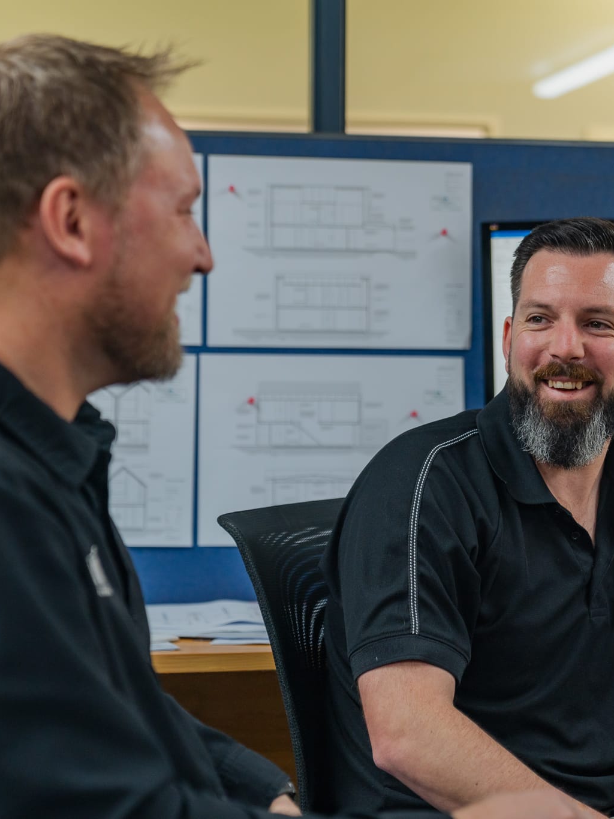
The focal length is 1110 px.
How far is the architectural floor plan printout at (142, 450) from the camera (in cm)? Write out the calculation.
Endpoints: (185, 353), (183, 547)
Physical span ~ 35.2 cm
Apparent span = sqrt((185 - 183)**2 + (547 - 353)**2) = 194 px
Distance from the camera = focal length * physical span / apparent span = 1110 * 35.2 / 194 = 201.4 cm
